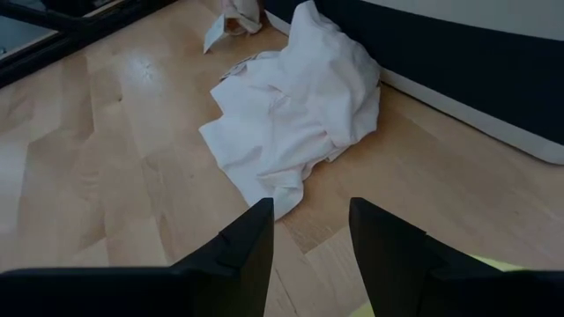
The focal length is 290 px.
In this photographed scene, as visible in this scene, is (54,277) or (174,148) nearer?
(54,277)

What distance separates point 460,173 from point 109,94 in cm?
41.0

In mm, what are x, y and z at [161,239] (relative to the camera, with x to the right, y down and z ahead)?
(-95, 61, 220)

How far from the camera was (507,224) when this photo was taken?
16.6cm

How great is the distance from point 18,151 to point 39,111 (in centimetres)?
8.0

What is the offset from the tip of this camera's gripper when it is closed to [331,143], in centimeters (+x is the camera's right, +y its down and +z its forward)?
(2.4, -3.1, 10.2)

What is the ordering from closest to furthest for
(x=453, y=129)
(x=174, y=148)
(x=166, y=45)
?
1. (x=453, y=129)
2. (x=174, y=148)
3. (x=166, y=45)

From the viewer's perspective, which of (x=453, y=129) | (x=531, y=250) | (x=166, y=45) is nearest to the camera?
(x=531, y=250)

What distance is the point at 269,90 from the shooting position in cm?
22.6

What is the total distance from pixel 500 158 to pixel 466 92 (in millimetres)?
50

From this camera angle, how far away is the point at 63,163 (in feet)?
1.024

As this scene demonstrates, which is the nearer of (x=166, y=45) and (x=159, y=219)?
(x=159, y=219)

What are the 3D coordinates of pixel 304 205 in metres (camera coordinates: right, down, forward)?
(0.014, 0.033, 0.207)

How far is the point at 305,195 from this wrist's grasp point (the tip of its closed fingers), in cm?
10.4

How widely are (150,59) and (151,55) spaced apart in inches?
0.47

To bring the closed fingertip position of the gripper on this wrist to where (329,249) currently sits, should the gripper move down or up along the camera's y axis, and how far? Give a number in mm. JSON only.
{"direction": "down", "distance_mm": 39}

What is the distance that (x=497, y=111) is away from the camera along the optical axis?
183 mm

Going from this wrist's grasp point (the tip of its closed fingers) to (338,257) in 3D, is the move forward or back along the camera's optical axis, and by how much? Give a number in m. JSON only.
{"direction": "forward", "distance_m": 0.070}

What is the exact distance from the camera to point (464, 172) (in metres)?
0.192

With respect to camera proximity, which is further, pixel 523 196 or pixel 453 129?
pixel 453 129

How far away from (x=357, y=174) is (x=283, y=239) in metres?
0.071

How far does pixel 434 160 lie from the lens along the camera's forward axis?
0.203 meters

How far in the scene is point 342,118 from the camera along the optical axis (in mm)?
205

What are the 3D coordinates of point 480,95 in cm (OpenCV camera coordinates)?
(12.8, -4.2, 18.6)

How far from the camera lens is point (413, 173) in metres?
0.201

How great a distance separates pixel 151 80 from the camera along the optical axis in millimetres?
375

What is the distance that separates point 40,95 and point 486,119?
570 mm
